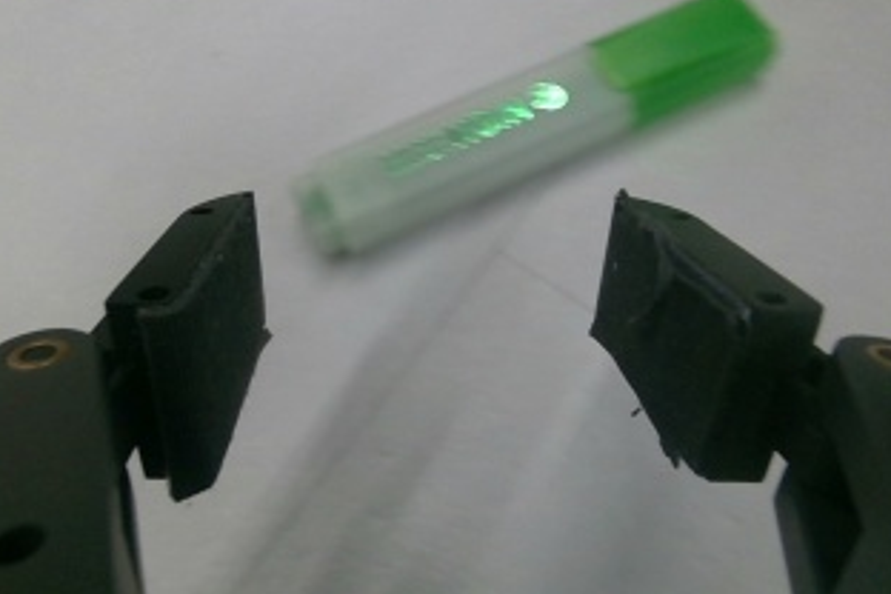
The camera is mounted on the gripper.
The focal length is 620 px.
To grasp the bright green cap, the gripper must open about 2 cm.
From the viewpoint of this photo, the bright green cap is 15 cm away.
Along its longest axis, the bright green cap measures 4 cm.
